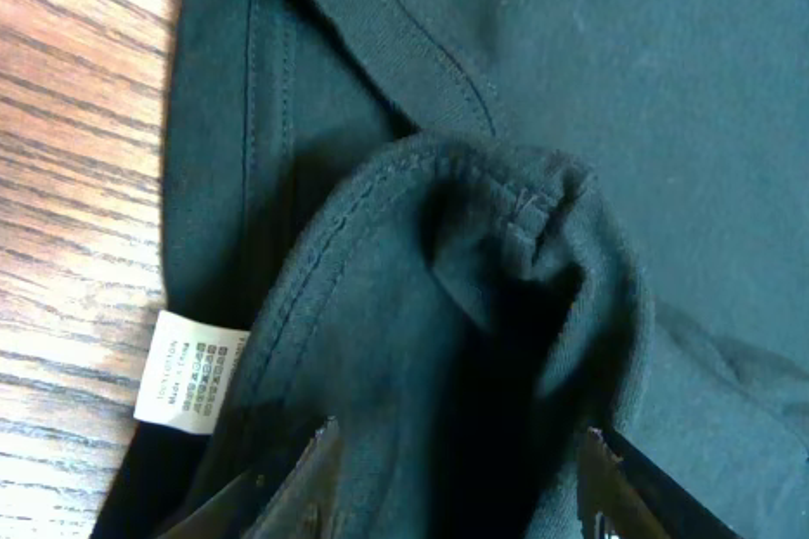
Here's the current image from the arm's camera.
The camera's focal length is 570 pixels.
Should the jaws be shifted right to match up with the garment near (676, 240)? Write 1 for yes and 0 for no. 1
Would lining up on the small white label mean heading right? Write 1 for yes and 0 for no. 0
